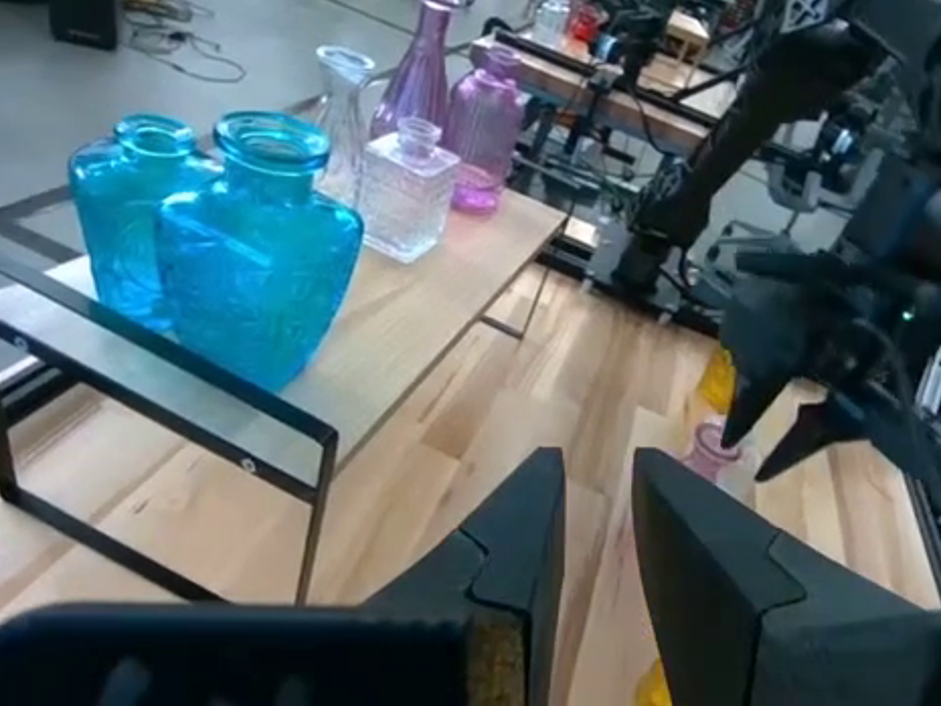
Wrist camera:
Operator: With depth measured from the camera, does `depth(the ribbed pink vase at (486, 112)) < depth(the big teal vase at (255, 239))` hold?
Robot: No
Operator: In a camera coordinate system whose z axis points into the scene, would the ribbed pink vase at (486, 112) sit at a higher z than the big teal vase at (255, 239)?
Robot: Yes
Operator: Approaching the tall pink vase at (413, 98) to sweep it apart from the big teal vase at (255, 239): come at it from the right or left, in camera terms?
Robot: Left
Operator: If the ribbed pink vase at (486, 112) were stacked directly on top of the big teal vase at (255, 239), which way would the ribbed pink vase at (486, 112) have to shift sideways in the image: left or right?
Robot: Left
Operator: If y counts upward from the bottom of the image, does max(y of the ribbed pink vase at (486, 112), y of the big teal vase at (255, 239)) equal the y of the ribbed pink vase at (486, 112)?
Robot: Yes
